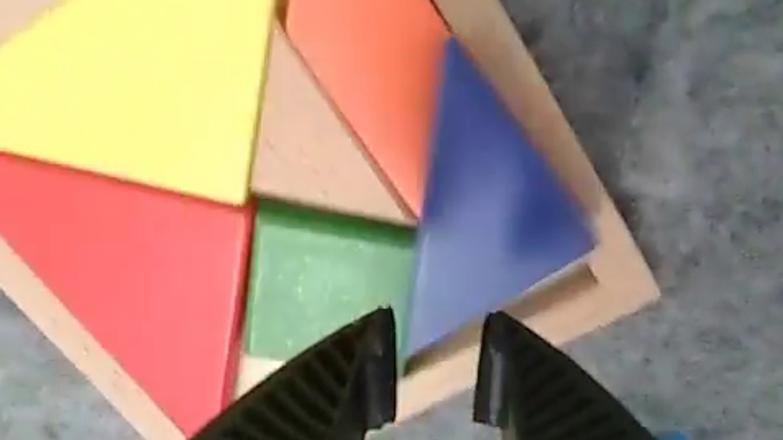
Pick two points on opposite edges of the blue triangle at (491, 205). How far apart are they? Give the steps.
Physical span ≈ 3.4 cm
Endpoints: (423, 196), (588, 218)
Apparent span = sqrt((588 - 423)^2 + (218 - 196)^2) = 166 px
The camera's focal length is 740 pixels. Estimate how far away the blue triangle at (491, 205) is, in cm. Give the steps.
Depth = focal length * physical span / apparent span = 740 * 3.4 / 166 = 15.2 cm
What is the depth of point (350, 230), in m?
0.153
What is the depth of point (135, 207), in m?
0.154
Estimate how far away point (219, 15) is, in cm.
13.7
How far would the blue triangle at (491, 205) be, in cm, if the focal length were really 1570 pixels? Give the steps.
Depth = focal length * physical span / apparent span = 1570 * 3.4 / 166 = 32.2 cm
